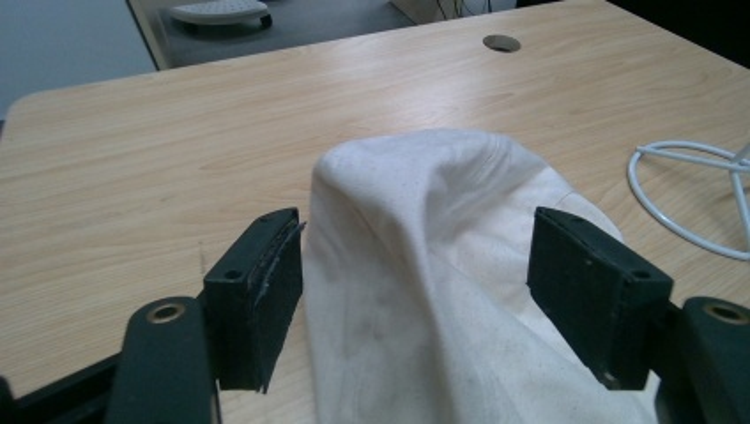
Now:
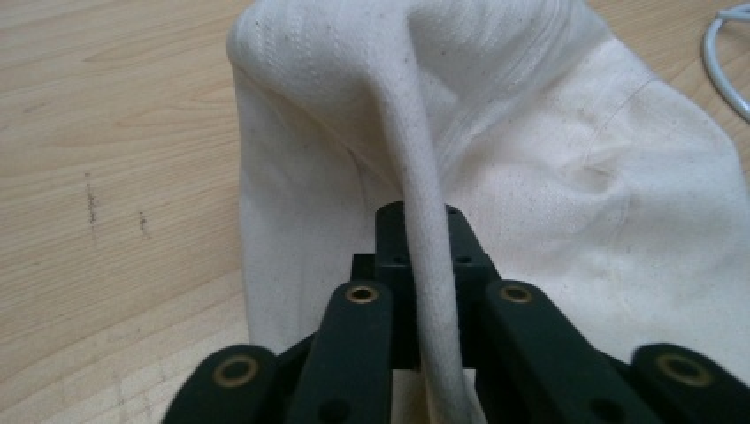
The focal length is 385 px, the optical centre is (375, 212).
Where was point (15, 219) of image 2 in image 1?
[153, 270]
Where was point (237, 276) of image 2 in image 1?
[299, 313]
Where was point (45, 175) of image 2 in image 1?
[172, 242]
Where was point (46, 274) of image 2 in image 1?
hidden
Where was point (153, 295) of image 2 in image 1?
hidden
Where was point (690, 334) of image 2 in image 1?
hidden
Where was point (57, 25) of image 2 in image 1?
[183, 145]
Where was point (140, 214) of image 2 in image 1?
hidden
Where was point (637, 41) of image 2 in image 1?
[581, 165]
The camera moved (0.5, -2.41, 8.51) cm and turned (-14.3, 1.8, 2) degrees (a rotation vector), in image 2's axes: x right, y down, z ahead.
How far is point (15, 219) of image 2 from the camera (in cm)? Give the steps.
Same point in image 1: (153, 270)
Lens distortion: small
Corrected for the turn = (153, 270) rotated by (14.3, -1.8, -2) degrees = (139, 182)
Parallax in x = 139 - 15 = 124 px
Pixels from centre = 139 - 375 = -236 px
Depth = (focal length × move right - pixels from centre × move ahead) / parallax = (385 × 0.5 - (-236) × 8.51) / 124 = (192.5 - (-2008.36)) / 124 = 2200.86 / 124 = 17.7 cm
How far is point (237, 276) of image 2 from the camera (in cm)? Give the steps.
Same point in image 1: (299, 313)
Lens distortion: small
Corrected for the turn = (299, 313) rotated by (14.3, -1.8, -2) degrees = (291, 218)
Parallax in y = 218 - 276 = -58 px
Pixels from centre = 218 - 212 = 6 px
Depth = (focal length × move down - pixels from centre × move ahead) / parallax = (385 × (-2.41) - 6 × 8.51) / (-58) = (-927.85 - 51.06) / (-58) = -978.91 / (-58) = 16.9 cm
